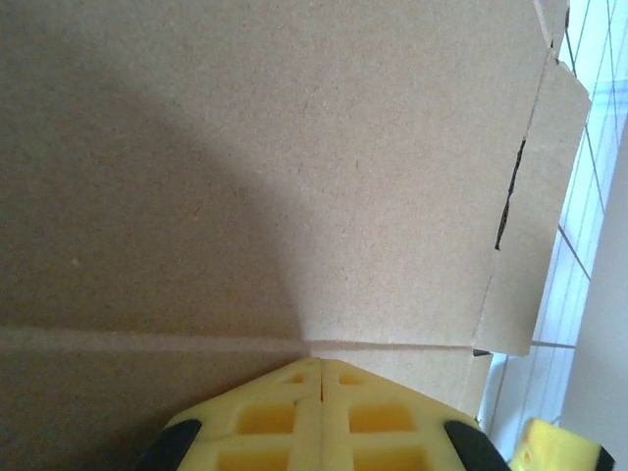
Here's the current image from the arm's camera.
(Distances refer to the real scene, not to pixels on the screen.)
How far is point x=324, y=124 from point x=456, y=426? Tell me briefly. 67 mm
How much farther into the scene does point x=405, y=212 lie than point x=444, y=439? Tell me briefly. 66 mm, approximately.
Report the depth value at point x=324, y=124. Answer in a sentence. It's about 91 mm away.
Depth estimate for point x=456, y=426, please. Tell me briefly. Looks like 62 mm.
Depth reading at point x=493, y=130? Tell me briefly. Looks like 168 mm.
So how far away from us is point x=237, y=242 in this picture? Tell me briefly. Depth: 78 mm.
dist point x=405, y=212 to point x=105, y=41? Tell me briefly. Roughly 94 mm.
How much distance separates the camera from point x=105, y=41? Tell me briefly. Roughly 55 mm from the viewpoint.
